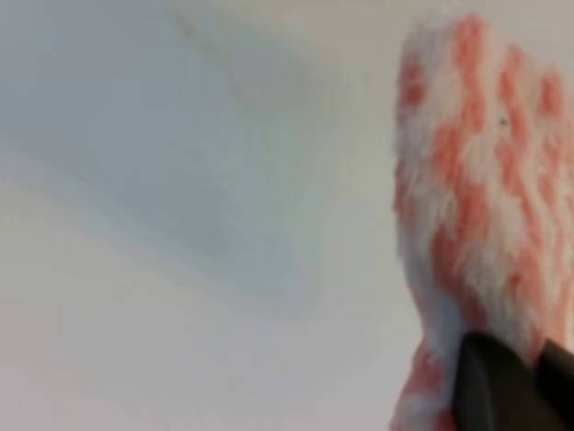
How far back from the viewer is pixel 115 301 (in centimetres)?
26.9

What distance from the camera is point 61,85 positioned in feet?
0.914

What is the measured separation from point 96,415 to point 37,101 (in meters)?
0.155

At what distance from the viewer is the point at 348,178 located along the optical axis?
10.64 inches

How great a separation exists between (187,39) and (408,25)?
108 mm

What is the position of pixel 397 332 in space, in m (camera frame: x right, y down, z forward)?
(0.052, 0.055, 0.263)

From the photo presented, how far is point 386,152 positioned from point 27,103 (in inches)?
7.01

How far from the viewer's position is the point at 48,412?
266 mm

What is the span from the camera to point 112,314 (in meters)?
0.269

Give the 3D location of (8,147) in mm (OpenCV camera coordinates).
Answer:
(-137, -33, 277)

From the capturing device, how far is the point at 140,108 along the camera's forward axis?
27.7 cm

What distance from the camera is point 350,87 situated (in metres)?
0.275

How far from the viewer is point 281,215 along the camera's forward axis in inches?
10.64

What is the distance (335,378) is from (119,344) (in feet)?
0.343

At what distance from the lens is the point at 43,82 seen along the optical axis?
279 millimetres

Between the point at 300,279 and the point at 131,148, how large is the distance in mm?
105

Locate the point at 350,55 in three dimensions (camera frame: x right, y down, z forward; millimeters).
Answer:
(31, -78, 276)

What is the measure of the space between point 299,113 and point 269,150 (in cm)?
2.3
